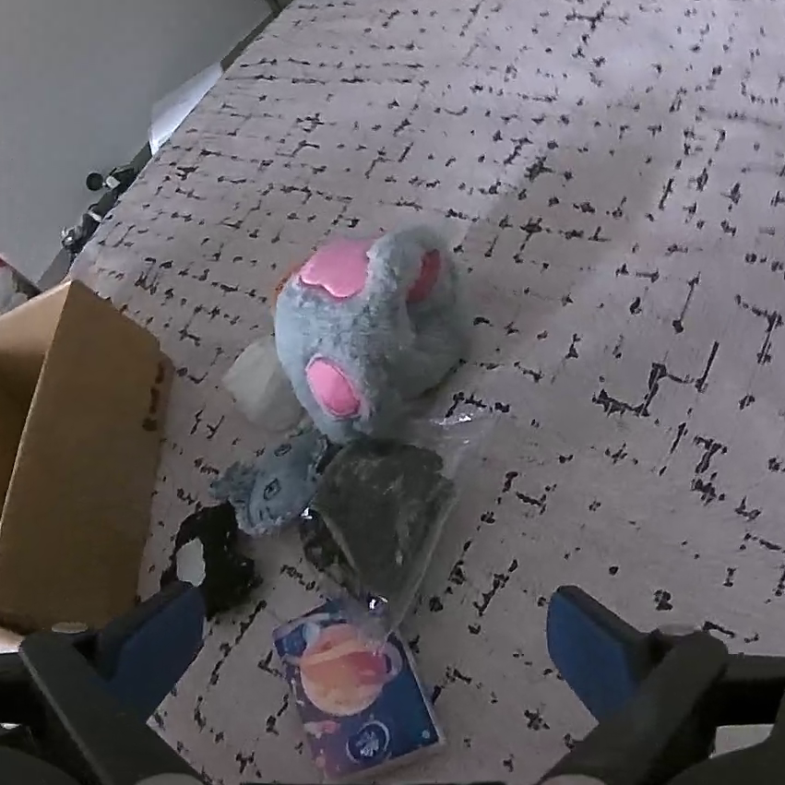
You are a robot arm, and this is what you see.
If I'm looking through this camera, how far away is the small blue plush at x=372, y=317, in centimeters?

27.2 centimeters

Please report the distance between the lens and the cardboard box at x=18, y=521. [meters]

0.293 meters

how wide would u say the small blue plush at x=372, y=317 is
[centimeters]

8.8 centimeters

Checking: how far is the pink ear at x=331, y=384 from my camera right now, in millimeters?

279 millimeters

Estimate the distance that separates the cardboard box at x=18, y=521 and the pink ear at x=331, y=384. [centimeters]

16.3 centimeters

